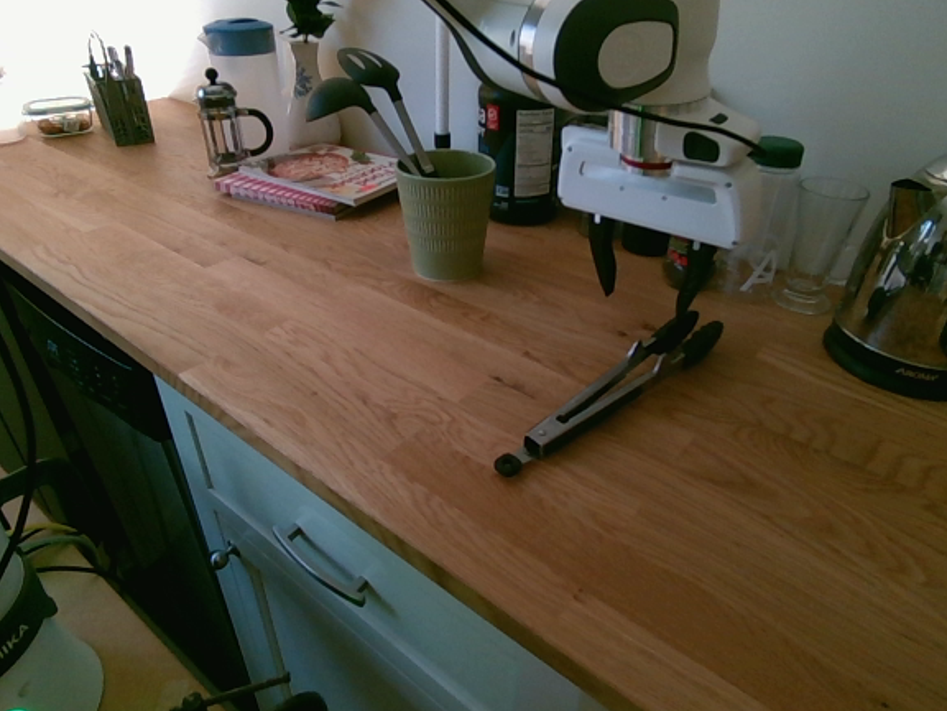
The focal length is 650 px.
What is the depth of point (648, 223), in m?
0.619
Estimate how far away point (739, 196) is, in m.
0.541
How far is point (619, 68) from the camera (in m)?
0.475
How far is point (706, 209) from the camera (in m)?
0.572
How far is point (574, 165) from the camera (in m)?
0.648
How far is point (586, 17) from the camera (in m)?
0.454
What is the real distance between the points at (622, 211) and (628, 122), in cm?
10.0
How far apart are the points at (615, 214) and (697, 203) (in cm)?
8.9
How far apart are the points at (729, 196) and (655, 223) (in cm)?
8.1
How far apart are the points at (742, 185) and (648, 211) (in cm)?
9.5
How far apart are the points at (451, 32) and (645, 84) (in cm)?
17.7
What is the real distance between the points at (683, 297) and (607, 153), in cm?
15.8
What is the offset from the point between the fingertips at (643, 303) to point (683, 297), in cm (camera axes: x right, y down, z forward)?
2.6, -0.5, -5.1
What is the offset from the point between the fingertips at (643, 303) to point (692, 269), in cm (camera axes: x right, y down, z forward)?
2.8, -3.1, -7.3
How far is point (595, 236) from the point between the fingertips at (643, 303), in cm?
8.9
